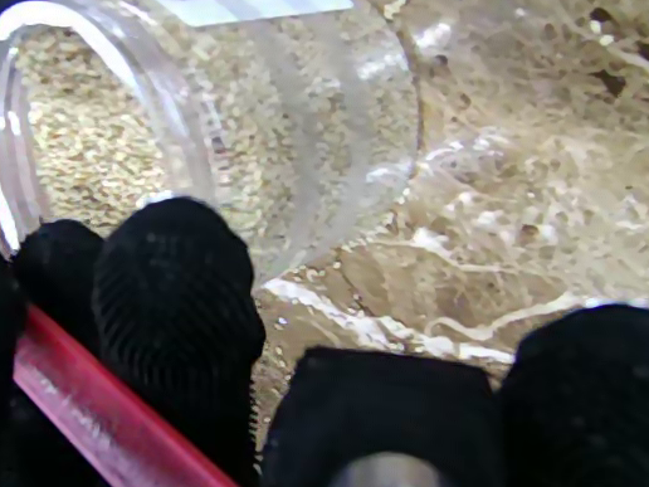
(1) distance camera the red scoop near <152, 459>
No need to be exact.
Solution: 8 cm
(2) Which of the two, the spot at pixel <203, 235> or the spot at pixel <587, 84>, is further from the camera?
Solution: the spot at pixel <587, 84>
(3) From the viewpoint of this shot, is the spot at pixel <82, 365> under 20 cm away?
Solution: yes
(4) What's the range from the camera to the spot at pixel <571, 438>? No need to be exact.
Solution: 7 cm
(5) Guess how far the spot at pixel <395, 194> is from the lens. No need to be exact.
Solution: 21 cm
